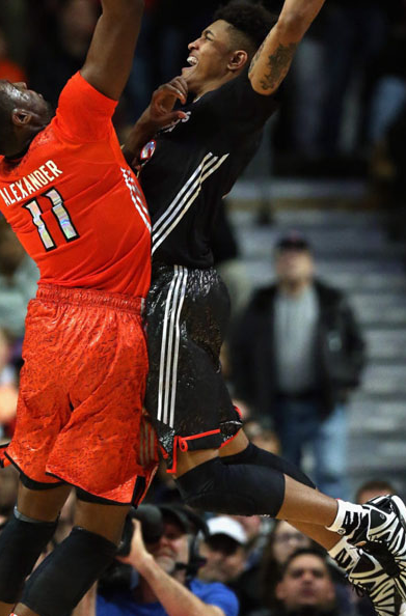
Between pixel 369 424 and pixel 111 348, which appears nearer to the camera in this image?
pixel 111 348

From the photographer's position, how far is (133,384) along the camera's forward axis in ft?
41.0

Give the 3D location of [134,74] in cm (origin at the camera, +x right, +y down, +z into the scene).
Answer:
(-58, -199, 3062)

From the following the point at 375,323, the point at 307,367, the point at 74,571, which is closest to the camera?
the point at 74,571

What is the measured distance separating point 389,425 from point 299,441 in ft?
10.2

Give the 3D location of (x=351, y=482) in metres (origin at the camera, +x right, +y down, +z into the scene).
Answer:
(1.07, 1.26, 26.07)

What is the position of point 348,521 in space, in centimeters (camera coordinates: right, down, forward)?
(52, 76, 1285)

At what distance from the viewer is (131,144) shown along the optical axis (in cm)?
1325

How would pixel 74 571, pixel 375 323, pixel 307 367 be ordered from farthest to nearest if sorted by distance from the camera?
pixel 375 323, pixel 307 367, pixel 74 571

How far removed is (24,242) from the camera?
42.1 ft

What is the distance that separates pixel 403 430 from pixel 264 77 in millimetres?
15260

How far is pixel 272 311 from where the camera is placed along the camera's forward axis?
24.8m

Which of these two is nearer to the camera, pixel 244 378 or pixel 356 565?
pixel 356 565

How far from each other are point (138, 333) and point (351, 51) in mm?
19373

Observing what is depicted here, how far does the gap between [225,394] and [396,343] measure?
16.2m

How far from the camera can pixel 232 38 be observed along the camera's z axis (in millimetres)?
13079

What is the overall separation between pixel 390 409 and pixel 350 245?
10.4 feet

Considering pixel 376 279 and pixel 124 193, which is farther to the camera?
pixel 376 279

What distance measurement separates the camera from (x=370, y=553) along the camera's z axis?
13.2 meters

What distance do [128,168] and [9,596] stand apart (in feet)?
5.16

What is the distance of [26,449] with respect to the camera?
41.3 feet

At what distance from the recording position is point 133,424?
41.1 feet

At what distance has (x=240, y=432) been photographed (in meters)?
12.8
